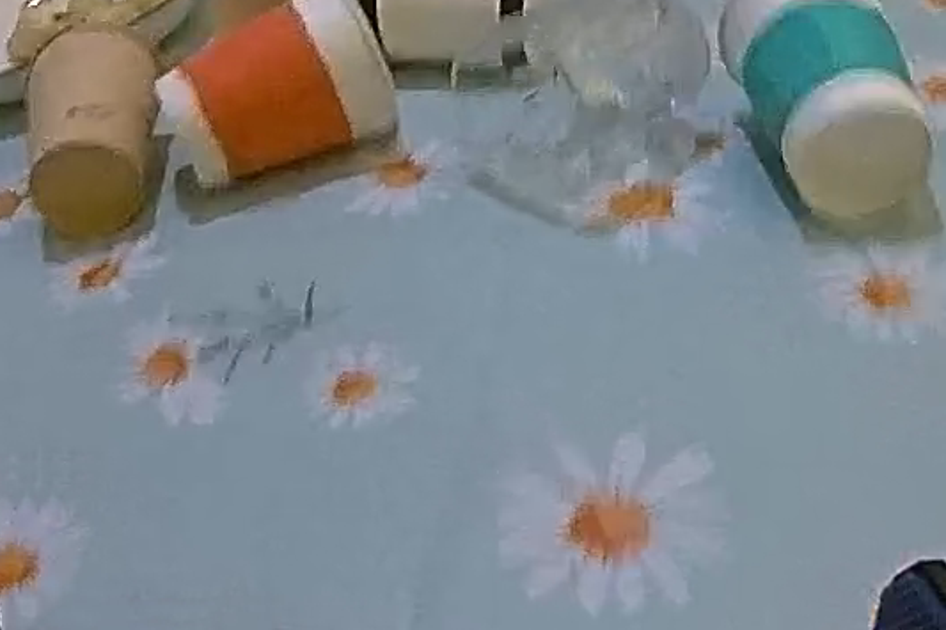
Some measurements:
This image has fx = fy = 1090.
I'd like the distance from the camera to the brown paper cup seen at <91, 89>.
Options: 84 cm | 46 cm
46 cm
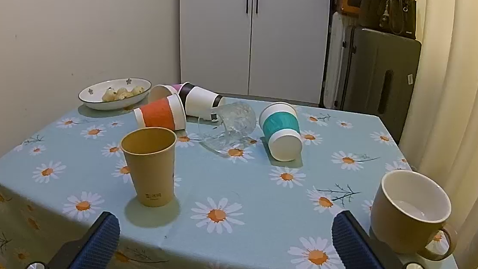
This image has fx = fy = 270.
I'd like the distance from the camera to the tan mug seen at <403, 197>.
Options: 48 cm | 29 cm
29 cm
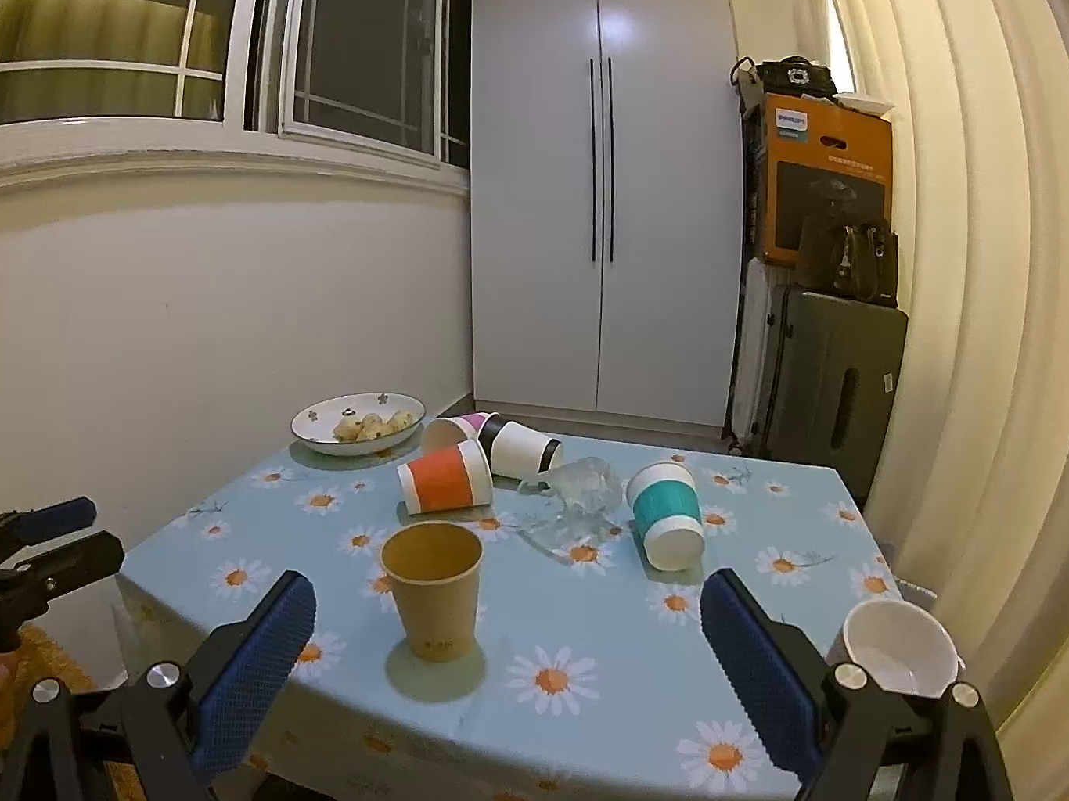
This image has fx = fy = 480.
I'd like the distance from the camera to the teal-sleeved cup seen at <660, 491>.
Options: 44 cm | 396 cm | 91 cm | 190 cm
44 cm
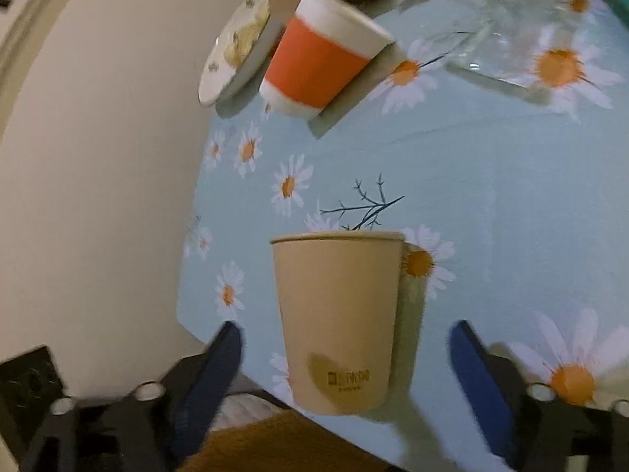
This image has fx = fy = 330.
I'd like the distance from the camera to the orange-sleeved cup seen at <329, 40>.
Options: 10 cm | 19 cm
19 cm
